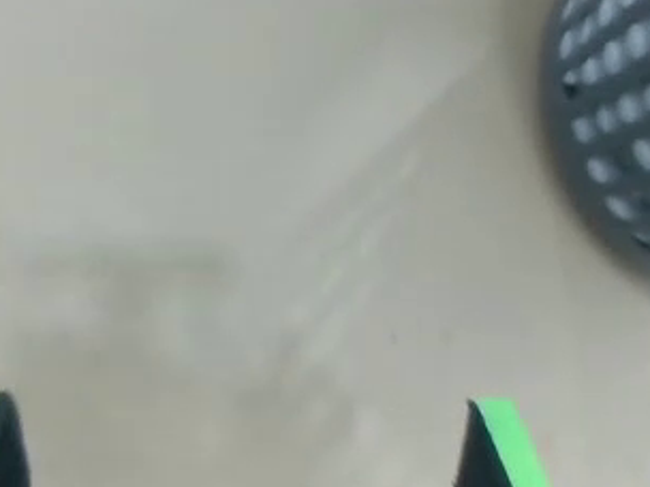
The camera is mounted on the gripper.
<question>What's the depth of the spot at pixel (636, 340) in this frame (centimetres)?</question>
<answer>roughly 38.6 cm</answer>
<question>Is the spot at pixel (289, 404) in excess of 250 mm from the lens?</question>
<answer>yes</answer>
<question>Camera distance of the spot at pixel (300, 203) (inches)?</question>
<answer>roughly 13.5 in</answer>
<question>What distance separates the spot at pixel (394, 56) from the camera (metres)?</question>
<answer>roughly 0.360 m</answer>
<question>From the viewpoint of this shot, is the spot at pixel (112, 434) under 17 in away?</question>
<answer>yes</answer>
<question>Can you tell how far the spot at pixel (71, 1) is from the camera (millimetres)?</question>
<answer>roughly 322 mm</answer>
